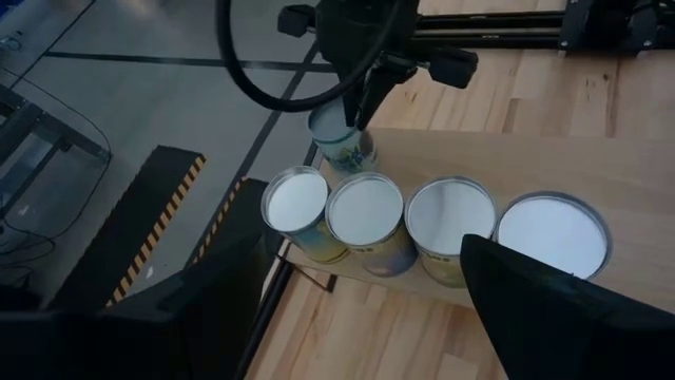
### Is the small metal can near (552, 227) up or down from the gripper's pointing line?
In the end effector's frame, pointing straight at the small metal can near (552, 227) requires the gripper to move down.

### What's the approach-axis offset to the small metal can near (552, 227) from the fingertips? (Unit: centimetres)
The small metal can near (552, 227) is 11.8 centimetres ahead.

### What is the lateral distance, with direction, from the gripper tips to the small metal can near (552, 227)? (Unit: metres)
0.137 metres right or so.

